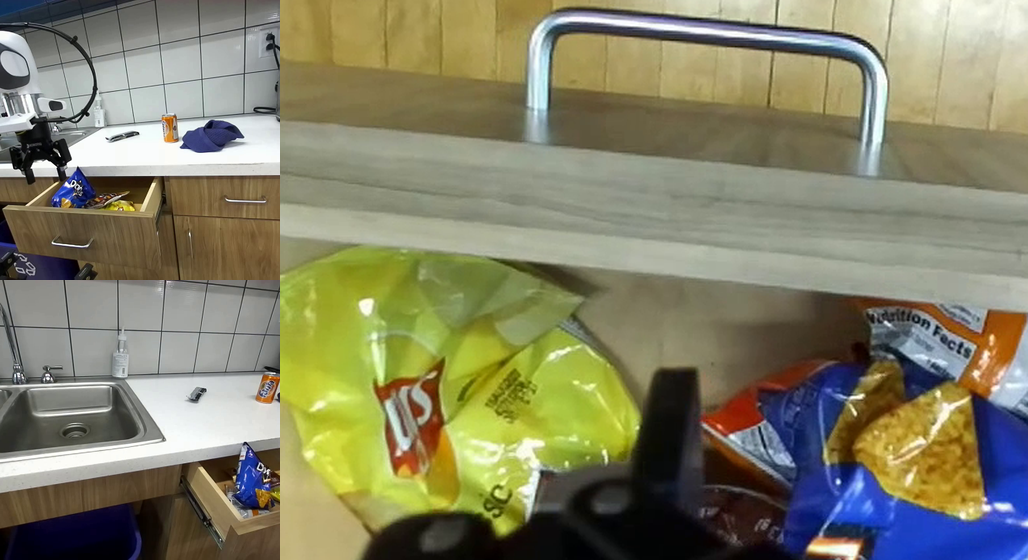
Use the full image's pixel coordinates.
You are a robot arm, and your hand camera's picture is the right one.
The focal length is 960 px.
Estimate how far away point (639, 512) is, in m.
0.108
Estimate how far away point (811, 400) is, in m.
0.296
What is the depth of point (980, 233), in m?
0.224
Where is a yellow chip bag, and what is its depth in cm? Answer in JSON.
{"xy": [375, 357], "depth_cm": 30.2}
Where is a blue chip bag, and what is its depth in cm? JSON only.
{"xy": [993, 526], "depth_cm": 26.3}
